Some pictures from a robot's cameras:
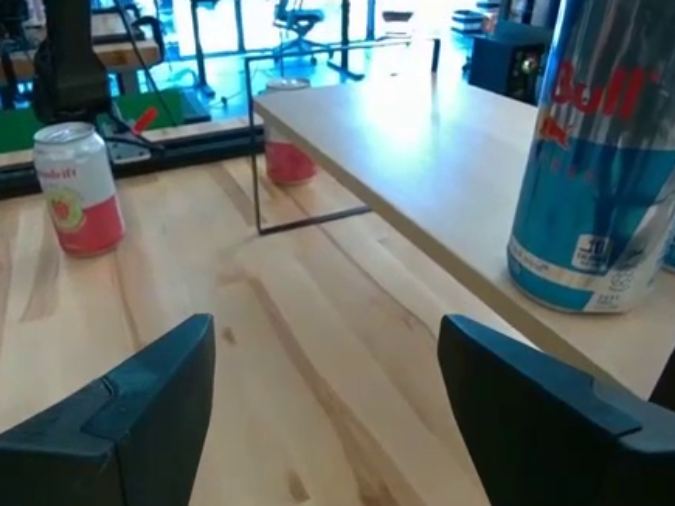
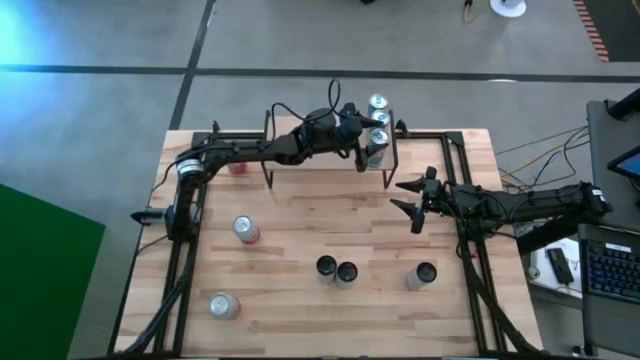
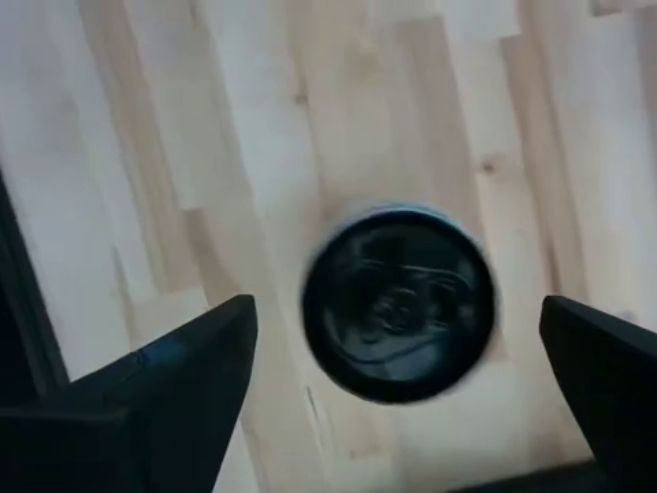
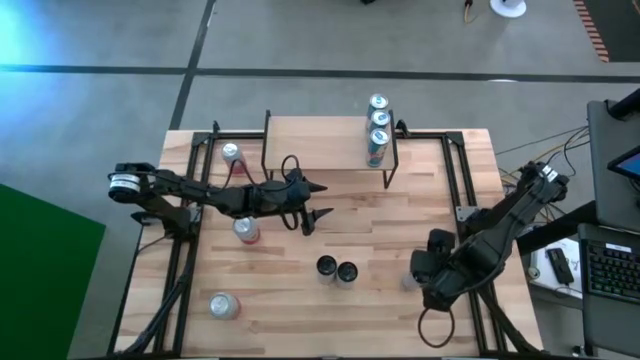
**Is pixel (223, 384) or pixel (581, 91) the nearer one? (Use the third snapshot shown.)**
pixel (223, 384)

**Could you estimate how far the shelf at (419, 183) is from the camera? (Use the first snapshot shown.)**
around 0.299 metres

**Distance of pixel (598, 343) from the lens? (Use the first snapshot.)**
around 0.185 metres

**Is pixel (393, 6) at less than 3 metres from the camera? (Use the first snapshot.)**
no

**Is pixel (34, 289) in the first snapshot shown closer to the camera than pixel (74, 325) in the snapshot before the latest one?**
no

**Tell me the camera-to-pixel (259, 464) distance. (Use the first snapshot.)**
around 0.301 metres

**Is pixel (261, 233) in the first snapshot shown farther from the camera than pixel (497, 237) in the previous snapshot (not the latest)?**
yes

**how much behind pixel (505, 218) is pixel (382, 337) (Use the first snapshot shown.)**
around 0.136 metres

